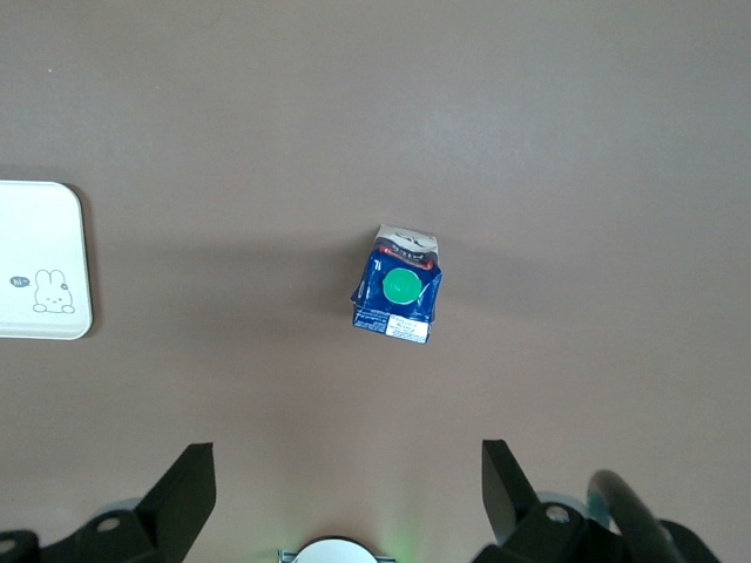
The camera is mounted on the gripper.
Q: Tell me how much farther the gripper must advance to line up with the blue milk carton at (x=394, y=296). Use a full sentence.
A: Counting only the direction the gripper points, the blue milk carton at (x=394, y=296) is ahead of the jaw tips by 25.3cm.
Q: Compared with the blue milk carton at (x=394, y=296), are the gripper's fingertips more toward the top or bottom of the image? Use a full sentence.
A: The gripper's fingertips are nearer the bottom of the image than the blue milk carton at (x=394, y=296).
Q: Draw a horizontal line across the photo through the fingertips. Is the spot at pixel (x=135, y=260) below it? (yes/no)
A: No.
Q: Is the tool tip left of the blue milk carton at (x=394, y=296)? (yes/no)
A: Yes
